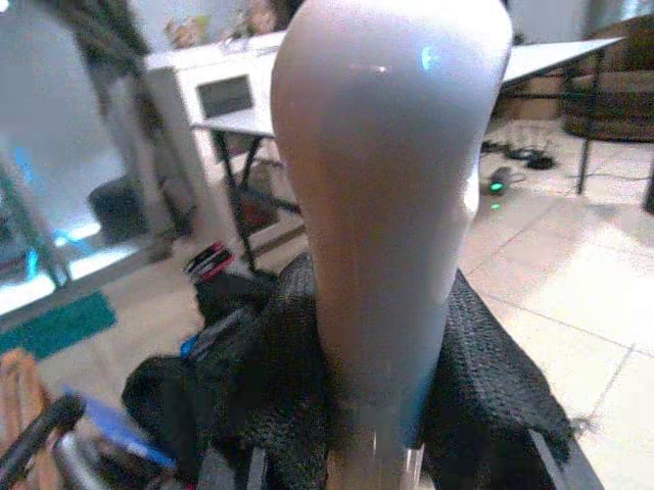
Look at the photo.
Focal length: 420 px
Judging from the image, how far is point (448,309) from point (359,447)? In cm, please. about 2.8 centimetres
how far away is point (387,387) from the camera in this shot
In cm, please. about 6.4 centimetres
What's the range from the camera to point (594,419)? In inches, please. about 35.2 inches
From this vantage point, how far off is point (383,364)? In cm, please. about 6.2 centimetres
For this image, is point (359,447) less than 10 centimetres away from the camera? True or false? true
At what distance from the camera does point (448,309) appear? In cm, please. about 6.6 centimetres
